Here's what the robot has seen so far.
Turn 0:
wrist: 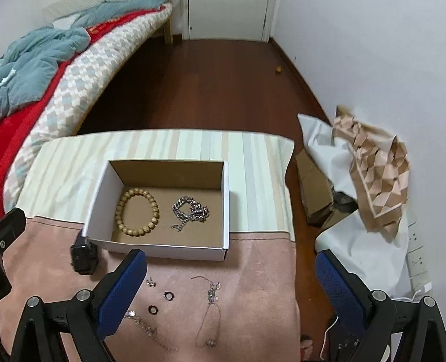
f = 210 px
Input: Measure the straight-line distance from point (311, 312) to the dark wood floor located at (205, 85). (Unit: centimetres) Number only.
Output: 136.3
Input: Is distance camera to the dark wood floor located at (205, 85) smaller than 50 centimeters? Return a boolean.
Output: false
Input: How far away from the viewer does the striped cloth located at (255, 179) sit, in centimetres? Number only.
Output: 34.5
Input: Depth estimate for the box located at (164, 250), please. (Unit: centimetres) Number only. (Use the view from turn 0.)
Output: 22.2
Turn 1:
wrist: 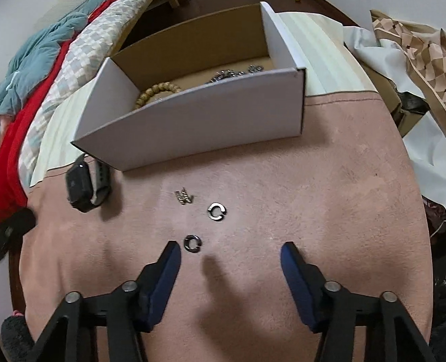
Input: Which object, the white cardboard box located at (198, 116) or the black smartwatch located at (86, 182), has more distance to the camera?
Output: black smartwatch
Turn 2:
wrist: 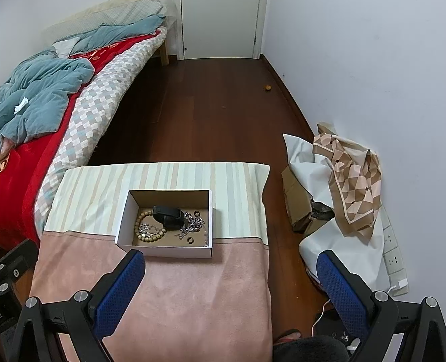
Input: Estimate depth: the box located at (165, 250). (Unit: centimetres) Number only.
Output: 34.3
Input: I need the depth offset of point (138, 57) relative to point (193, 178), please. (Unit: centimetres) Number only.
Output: 55.7
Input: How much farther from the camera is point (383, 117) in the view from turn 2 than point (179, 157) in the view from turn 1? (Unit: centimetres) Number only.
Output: 38.7
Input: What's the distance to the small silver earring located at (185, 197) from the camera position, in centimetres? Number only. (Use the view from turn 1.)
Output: 16.3
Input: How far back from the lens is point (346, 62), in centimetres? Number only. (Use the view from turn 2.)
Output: 71.2
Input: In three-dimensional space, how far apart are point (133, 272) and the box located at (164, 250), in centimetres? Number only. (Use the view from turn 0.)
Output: 14.3
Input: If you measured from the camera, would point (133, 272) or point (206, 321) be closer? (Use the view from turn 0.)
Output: point (133, 272)
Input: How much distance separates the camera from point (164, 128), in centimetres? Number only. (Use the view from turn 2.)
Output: 129.1
